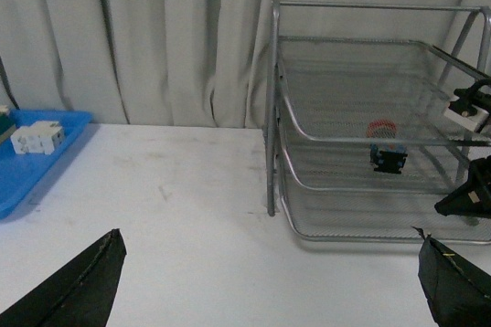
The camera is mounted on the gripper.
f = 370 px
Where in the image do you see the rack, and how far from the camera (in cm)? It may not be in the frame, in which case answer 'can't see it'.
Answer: (272, 116), 49.6 centimetres
